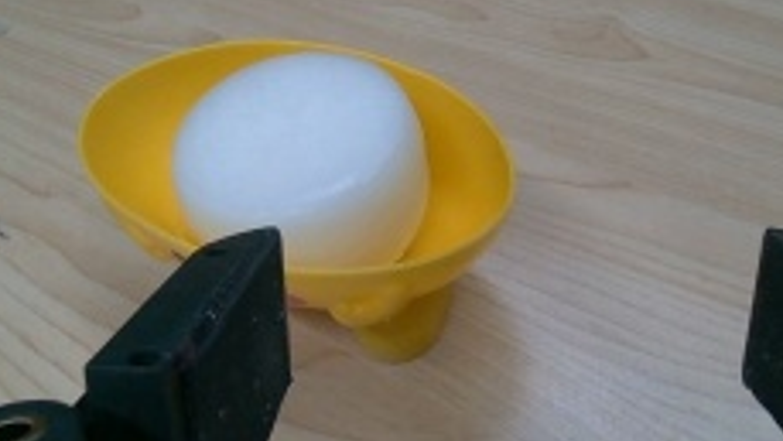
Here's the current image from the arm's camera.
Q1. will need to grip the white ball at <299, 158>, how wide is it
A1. About 63 mm

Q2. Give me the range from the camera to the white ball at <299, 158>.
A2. About 180 mm

